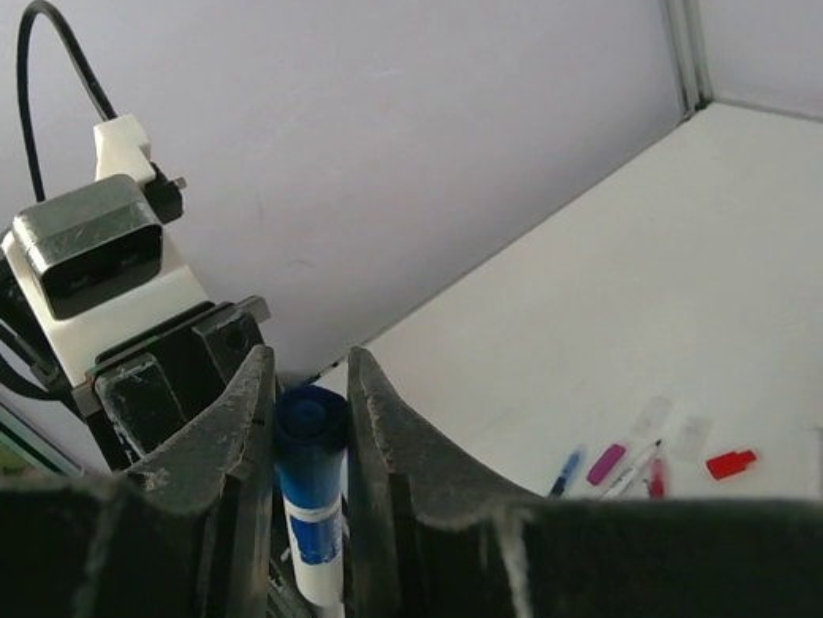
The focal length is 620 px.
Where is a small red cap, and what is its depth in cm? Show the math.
Pixel: (733, 461)
Endpoints: (710, 470), (755, 455)
Apparent size = sqrt((755 - 710)**2 + (470 - 455)**2) = 47 px
Real size ~ 3.6 cm
Distance from the camera = focal length * real size / apparent size = 620 * 3.6 / 47 = 47.5 cm
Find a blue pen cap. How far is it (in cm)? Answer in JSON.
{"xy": [310, 414], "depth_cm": 12.5}
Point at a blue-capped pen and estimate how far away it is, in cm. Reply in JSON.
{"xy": [575, 460], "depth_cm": 55.5}
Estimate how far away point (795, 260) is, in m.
0.600
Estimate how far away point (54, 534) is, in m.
0.032
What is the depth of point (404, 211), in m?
0.836
